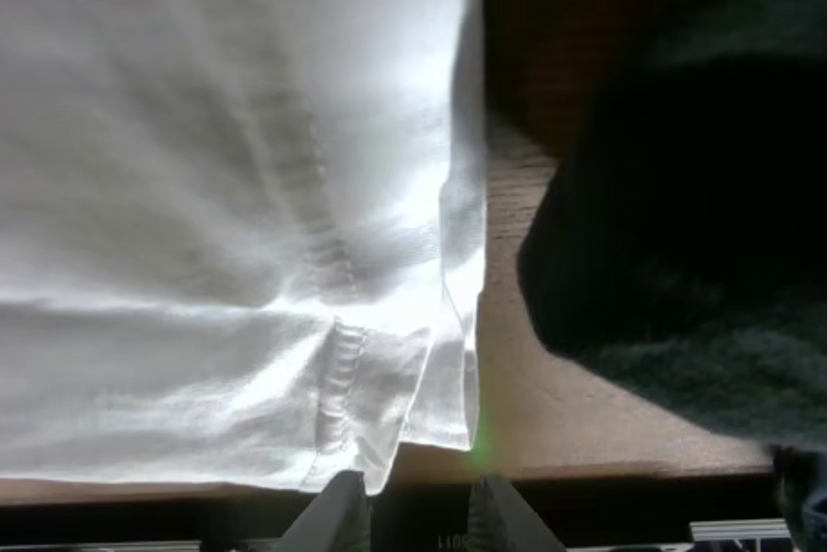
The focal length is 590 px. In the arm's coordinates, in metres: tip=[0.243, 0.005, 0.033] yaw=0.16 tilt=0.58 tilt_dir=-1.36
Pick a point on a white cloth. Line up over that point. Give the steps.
White cloth: at (164, 146)
Where the gripper would land: (412, 304)
Offset right in the image ≈ -0.035 m
Offset up in the image ≈ 0.038 m
Image right, in the arm's axes = (cos(yaw), sin(yaw)) = (cos(0.16), sin(0.16)) = (0.987, 0.159)
Image up, in the arm's axes = (-sin(yaw), cos(yaw)) = (-0.159, 0.987)
Move = offset right × image right + offset up × image up = -0.035 × (0.987, 0.159) + 0.038 × (-0.159, 0.987) = (-0.041, 0.032) m
Target = tip + move = (0.243, 0.005) + (-0.041, 0.032) = (0.202, 0.037) m
Length of the move = √((-0.041)² + 0.032²) = 0.052 m
Lined up to begin with (within 0.02 m)? 0.052 ≥ 0.02, so no
